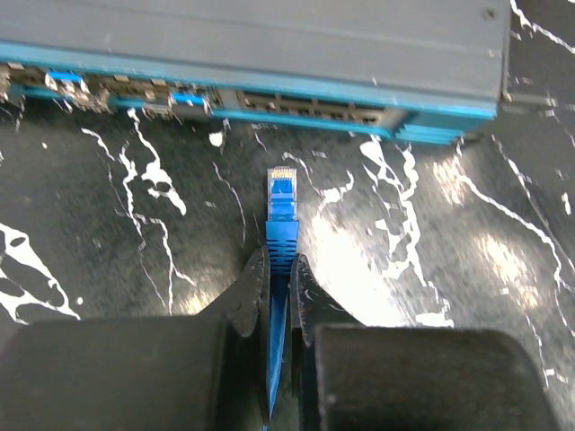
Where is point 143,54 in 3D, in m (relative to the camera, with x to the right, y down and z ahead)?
(-0.048, -0.054, 0.115)

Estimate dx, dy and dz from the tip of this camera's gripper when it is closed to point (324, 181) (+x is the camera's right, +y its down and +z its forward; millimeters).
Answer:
(18, -36, 8)

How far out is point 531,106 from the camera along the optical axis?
122 millimetres

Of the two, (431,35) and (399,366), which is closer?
(399,366)

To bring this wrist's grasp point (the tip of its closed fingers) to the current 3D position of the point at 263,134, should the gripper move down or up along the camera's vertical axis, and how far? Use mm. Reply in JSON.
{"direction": "up", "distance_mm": 57}

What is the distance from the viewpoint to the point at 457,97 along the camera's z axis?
0.383 ft

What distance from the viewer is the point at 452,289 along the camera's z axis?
0.155m

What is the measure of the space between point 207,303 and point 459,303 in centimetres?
11.1

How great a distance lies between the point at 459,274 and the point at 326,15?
4.71 inches

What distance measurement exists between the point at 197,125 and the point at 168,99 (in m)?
0.024

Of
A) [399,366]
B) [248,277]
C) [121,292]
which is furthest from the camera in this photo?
[121,292]

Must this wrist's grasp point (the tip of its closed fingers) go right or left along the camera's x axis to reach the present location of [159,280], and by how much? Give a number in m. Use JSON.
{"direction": "left", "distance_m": 0.054}

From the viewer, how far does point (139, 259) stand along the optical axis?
152 millimetres

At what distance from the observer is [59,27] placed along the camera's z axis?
11.5cm

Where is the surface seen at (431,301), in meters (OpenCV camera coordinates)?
(0.063, 0.037, 0.155)

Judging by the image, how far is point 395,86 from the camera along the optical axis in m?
0.116

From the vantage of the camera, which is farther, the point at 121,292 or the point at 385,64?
the point at 121,292

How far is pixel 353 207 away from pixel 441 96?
5.8cm

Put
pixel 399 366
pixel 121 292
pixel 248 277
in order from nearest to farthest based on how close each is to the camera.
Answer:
pixel 399 366
pixel 248 277
pixel 121 292

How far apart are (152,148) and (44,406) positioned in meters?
0.141

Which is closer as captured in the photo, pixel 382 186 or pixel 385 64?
pixel 385 64

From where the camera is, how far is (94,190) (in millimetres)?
153

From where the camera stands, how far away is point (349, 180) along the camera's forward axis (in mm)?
157

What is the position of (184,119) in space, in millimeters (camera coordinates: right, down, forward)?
(-47, -45, 157)

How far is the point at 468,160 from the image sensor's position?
160 mm

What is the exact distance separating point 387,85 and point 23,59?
120mm

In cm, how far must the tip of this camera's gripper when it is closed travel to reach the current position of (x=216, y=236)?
3.2
